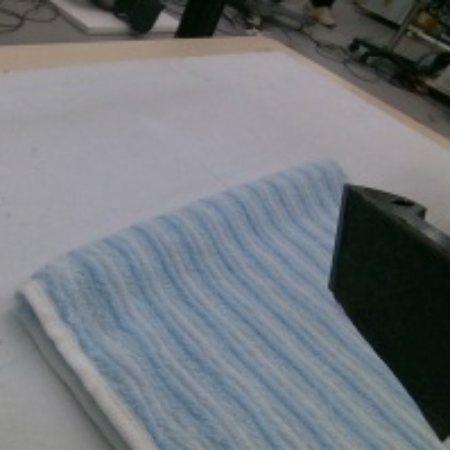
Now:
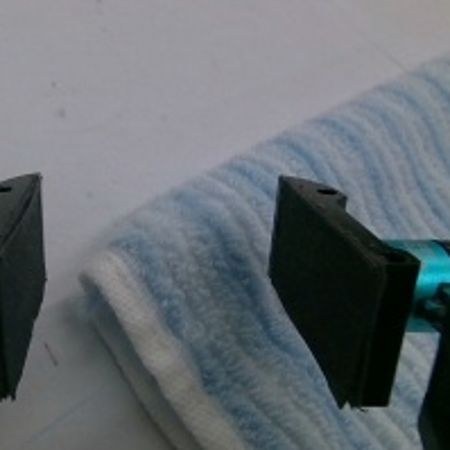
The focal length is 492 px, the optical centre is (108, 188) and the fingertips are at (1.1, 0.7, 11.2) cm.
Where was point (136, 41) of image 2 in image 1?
[57, 174]
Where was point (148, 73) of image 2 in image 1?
[62, 192]
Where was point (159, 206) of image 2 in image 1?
[61, 258]
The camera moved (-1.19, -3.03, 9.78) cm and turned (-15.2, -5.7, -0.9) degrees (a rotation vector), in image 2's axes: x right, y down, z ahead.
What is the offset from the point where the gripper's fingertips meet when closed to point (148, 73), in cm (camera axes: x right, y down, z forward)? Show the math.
Match in image 1: (62, 192)
Lens distortion: small
Corrected for the turn = (62, 192) rotated by (15.2, 5.7, 0.9) degrees = (112, 58)
Shift in x = 112 - 148 = -36 px
Pixels from centre = 112 - 108 = 4 px
Depth = (focal length * move right - pixels from centre * move ahead) / shift = (492 * (-1.19) - 4 * 9.78) / (-36) = (-585.48 - 39.12) / (-36) = -624.6 / (-36) = 17.4 cm
Right of the camera = (x - centre x) * depth / focal length = (148 - 108) * 17.4 / 492 = 1.4 cm
Down from the camera = (y - centre y) * depth / focal length = (73 - 188) * 17.4 / 492 = -4.1 cm
From the fingertips = (right, down, depth) - fingertips = (1.4, -4.1, 17.4) - (1.1, 0.7, 11.2) = (0.3, -4.8, 6.2) cm
If I closed now, would that point be between the fingertips? no
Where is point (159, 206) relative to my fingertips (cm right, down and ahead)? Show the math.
Match in image 1: (61, 258)
Lens distortion: small
Corrected for the turn = (61, 258) rotated by (15.2, 5.7, 0.9) degrees = (110, 126)
Shift in y = 126 - 206 = -80 px
Pixels from centre = 126 - 188 = -62 px
Depth = (focal length * move down - pixels from centre * move ahead) / shift = (492 * (-3.03) - (-62) * 9.78) / (-80) = (-1490.76 - (-606.36)) / (-80) = -884.4 / (-80) = 11.1 cm
Right of the camera = (x - centre x) * depth / focal length = (159 - 108) * 11.1 / 492 = 1.2 cm
Down from the camera = (y - centre y) * depth / focal length = (206 - 188) * 11.1 / 492 = 0.4 cm
From the fingertips = (right, down, depth) - fingertips = (1.2, 0.4, 11.1) - (1.1, 0.7, 11.2) = (0.1, -0.3, -0.1) cm
If I closed now, would that point be between the fingertips? yes
